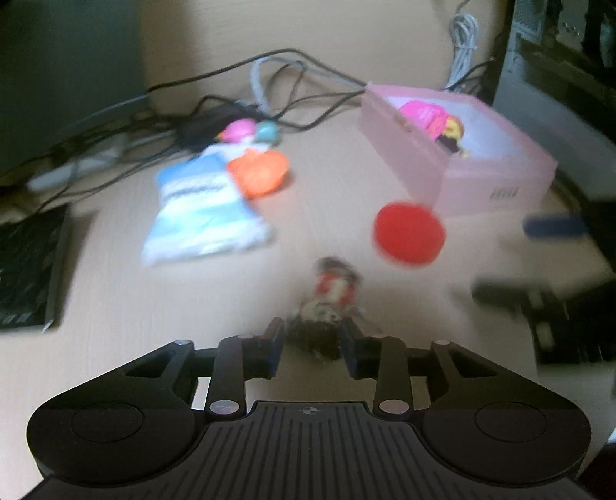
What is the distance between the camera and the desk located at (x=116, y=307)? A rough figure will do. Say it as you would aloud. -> Seven inches.
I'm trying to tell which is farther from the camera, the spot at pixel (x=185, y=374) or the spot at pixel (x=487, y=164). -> The spot at pixel (x=487, y=164).
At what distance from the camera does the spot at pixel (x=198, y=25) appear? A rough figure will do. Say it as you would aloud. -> Eleven inches.
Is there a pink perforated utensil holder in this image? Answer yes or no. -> No.
